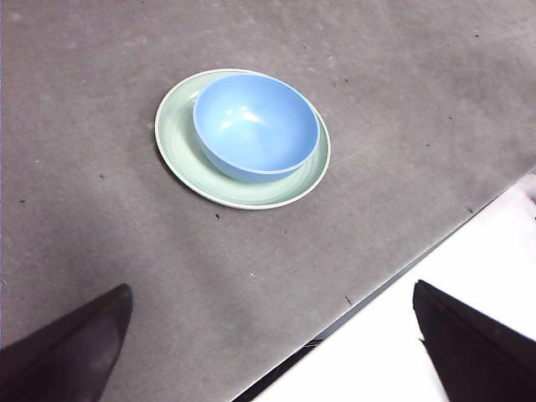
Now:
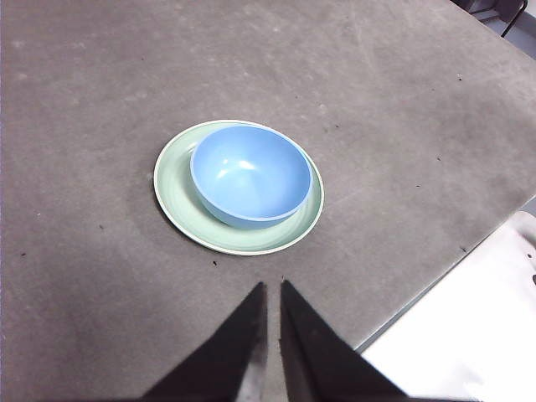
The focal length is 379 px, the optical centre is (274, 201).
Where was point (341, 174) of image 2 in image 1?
[348, 130]
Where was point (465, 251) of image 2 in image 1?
[471, 212]
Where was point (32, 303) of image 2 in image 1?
[32, 250]
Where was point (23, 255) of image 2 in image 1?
[22, 201]
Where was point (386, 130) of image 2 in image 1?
[397, 86]
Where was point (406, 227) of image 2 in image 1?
[413, 186]
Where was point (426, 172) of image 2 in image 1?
[437, 131]
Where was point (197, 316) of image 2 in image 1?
[199, 268]
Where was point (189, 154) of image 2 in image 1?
[192, 103]
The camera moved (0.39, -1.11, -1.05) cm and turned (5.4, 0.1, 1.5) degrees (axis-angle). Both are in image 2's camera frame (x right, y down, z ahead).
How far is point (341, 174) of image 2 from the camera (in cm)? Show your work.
Same point in image 1: (348, 130)
Lens distortion: small
Without the rotation = (348, 130) rotated by (-5.4, -0.1, -1.5) degrees = (345, 165)
Disparity in y = 165 − 174 = -9 px, too small to triangulate
Depth ≈ 52.2 cm
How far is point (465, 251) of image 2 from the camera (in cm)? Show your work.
Same point in image 1: (471, 212)
Lens distortion: small
Without the rotation = (471, 212) rotated by (-5.4, -0.1, -1.5) degrees = (472, 243)
Disparity in y = 243 − 251 = -8 px, too small to triangulate
Depth ≈ 49.2 cm
